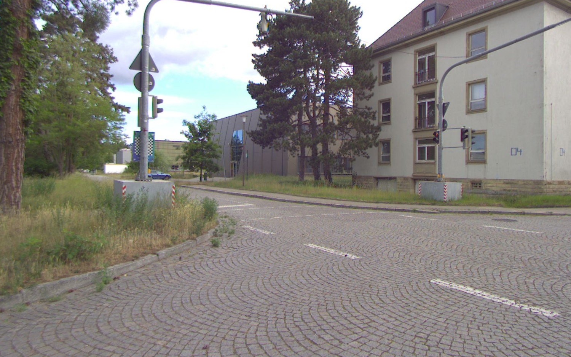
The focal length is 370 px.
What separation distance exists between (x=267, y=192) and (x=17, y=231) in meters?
15.6

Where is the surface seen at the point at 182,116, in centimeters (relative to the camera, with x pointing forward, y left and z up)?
(3798, 1059, 611)

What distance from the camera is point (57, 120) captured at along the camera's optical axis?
35122 millimetres

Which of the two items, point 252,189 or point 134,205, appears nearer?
point 134,205

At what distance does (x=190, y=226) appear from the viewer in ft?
26.7

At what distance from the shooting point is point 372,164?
115 ft

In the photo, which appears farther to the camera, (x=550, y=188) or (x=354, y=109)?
(x=354, y=109)

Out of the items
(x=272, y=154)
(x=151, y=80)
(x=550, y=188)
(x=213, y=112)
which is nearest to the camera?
(x=151, y=80)

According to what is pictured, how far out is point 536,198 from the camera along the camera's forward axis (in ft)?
67.4

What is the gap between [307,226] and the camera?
31.8 feet

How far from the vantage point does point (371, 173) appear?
34876 mm

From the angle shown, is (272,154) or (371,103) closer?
(371,103)

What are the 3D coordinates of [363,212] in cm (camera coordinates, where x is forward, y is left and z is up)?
(1324, -272, -112)

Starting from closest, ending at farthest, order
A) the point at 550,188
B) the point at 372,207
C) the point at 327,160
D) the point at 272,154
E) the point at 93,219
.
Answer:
the point at 93,219 < the point at 372,207 < the point at 550,188 < the point at 327,160 < the point at 272,154

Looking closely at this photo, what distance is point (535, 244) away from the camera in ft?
25.1

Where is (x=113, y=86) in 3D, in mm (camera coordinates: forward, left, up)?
(47571, 22384, 11493)

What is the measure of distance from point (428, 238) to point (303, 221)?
3499 millimetres

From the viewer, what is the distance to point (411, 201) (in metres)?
17.9

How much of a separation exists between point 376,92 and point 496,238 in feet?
90.9

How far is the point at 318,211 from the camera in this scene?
12.8 metres

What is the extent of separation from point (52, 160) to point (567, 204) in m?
41.7

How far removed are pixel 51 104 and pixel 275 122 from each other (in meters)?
21.2

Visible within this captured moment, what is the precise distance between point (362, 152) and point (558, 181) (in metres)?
15.4
